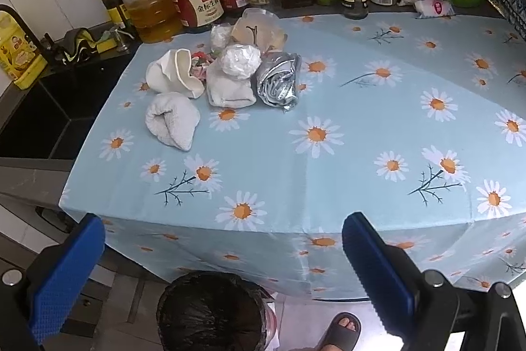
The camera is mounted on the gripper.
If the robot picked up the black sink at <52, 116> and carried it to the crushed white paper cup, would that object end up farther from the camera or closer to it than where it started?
closer
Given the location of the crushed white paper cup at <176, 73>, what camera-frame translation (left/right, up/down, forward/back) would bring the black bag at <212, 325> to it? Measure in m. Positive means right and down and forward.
(-0.045, -0.568, -0.199)
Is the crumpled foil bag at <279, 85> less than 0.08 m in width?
yes
